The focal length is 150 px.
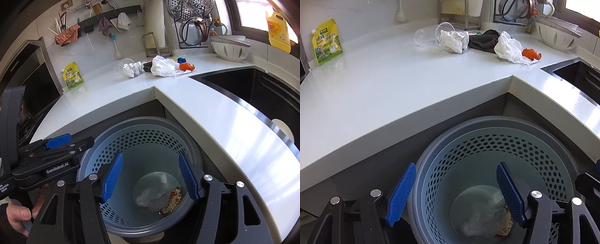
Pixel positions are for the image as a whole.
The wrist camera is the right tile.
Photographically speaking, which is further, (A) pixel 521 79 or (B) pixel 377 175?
(A) pixel 521 79

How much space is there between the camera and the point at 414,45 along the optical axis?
0.37m

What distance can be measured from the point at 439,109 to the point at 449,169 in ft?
0.47

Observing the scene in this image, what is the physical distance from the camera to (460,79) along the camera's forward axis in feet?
0.73

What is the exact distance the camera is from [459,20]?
22.65 inches

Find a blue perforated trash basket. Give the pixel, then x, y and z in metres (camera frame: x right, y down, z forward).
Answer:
[542, 155], at (0.175, 0.063, 0.241)

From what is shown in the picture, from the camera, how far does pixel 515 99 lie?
27.4 cm

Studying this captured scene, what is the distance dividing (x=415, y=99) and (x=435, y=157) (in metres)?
0.09

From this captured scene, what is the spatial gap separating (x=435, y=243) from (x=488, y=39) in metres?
0.39

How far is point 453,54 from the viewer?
0.991 ft

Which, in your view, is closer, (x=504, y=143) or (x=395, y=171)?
(x=395, y=171)

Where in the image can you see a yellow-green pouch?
[327, 42]

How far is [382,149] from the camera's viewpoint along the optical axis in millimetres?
174

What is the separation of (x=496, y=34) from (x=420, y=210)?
381 mm

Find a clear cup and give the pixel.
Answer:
[426, 34]

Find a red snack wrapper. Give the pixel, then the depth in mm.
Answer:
(504, 229), 296 mm

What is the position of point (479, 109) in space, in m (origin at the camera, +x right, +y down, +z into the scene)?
(0.050, -0.021, 0.252)

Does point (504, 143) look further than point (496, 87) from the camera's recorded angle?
Yes

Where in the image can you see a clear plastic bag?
(478,225)

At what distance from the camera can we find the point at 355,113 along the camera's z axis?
0.570 feet

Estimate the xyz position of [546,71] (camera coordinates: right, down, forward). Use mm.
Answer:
(203, -108, 256)

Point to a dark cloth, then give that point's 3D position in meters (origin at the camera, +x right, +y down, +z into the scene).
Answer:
(484, 42), at (0.080, -0.187, 0.308)

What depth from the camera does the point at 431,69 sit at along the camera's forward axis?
250 mm
